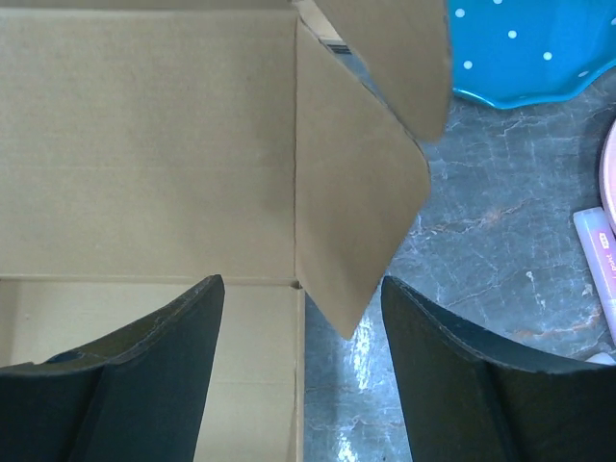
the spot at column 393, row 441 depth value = 30.0 cm
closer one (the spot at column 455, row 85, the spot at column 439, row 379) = the spot at column 439, row 379
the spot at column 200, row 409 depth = 11.8 cm
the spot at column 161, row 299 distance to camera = 31.6 cm
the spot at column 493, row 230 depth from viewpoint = 31.3 cm
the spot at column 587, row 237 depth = 30.0 cm
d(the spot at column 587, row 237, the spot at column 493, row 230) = 7.2 cm
